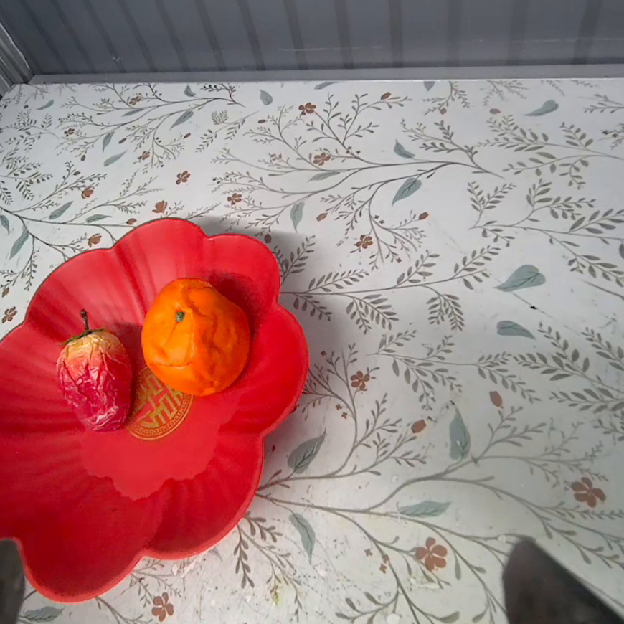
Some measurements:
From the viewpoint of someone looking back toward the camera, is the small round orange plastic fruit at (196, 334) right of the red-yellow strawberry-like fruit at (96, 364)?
no
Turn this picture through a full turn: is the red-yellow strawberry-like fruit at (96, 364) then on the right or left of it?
left
